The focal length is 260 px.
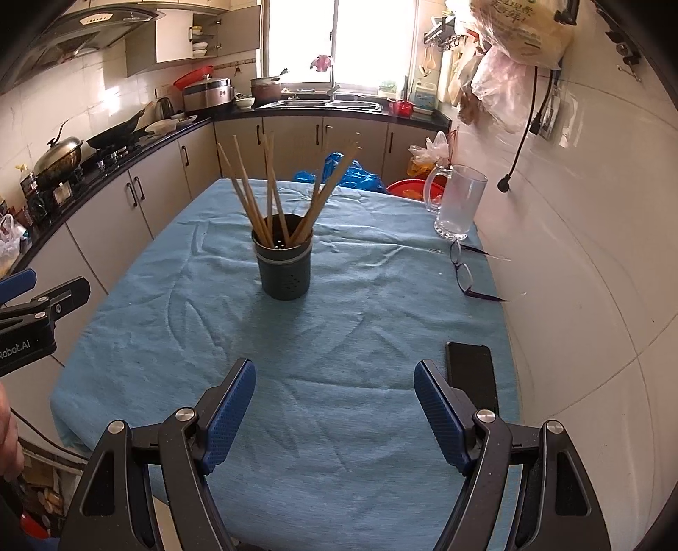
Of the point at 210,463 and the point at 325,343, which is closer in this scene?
the point at 210,463

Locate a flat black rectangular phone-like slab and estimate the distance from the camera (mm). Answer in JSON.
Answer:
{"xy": [470, 373], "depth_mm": 303}

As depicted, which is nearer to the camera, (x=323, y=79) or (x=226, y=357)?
(x=226, y=357)

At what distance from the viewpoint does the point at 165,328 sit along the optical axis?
0.328 m

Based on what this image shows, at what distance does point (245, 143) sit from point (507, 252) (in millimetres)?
1544

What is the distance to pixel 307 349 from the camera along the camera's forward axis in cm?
32.8

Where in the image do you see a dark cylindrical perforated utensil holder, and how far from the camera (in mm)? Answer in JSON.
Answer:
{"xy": [283, 263], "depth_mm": 319}

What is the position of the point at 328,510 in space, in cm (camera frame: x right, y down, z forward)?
(-0.6, 22.2, 19.7)

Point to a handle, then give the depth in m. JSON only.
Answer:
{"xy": [429, 189], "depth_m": 0.498}

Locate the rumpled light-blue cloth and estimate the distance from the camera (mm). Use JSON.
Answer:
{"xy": [178, 305], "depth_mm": 355}

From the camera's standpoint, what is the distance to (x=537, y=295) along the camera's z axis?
432 millimetres

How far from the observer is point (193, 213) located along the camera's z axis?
53.0 centimetres

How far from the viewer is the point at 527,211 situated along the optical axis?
483mm

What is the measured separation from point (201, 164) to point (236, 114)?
0.376 metres

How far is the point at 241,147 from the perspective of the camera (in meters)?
1.403

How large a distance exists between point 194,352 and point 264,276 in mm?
145

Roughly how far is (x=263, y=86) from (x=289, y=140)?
0.560 m

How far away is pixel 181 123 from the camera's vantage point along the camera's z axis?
106.4 centimetres

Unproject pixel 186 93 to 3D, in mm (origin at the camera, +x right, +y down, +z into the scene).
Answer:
(-942, -1273, 1080)

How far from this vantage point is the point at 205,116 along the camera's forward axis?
3.980ft
